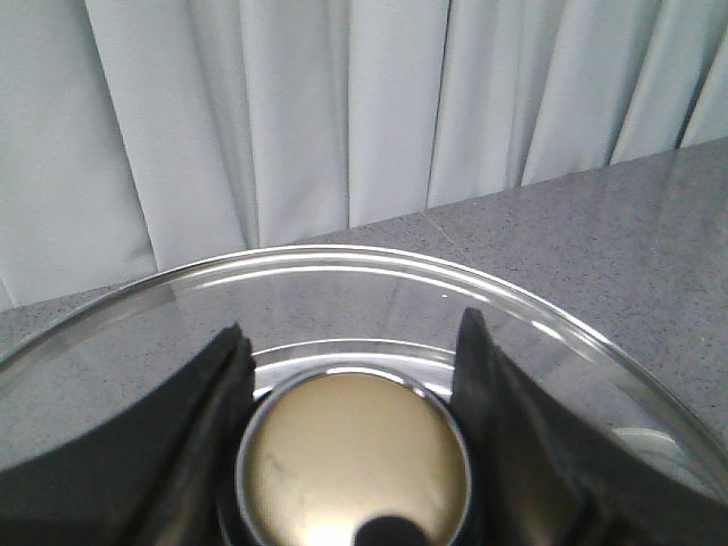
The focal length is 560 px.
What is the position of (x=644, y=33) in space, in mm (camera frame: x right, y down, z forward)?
(300, -230, 605)

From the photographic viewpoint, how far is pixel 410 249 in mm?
547

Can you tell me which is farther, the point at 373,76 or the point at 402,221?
the point at 402,221

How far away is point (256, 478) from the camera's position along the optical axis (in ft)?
0.298

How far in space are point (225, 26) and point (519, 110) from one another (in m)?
0.318

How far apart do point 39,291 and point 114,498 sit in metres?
0.480

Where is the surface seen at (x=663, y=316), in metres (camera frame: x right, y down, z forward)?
(0.248, 0.057, 0.467)

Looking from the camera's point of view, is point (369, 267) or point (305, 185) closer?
point (369, 267)

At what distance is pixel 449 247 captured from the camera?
1.808 ft

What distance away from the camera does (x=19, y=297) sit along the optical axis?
0.471 m

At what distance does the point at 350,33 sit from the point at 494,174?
24.6 centimetres

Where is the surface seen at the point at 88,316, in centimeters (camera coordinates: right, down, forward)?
(-9.1, 2.3, 18.4)

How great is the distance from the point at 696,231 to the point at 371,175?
339 millimetres

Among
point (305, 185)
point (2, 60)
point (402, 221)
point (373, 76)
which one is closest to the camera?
point (2, 60)

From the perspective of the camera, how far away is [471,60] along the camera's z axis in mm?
529

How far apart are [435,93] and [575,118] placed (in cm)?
19.7

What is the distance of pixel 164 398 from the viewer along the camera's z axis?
86mm

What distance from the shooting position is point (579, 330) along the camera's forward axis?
0.193 metres

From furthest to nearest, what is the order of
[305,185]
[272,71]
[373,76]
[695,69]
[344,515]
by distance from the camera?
[695,69] > [305,185] > [373,76] > [272,71] > [344,515]

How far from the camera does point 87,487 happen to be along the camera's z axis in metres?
0.065

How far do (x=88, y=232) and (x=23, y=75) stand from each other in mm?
132

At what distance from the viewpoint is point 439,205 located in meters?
0.618

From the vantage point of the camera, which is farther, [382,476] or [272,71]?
[272,71]
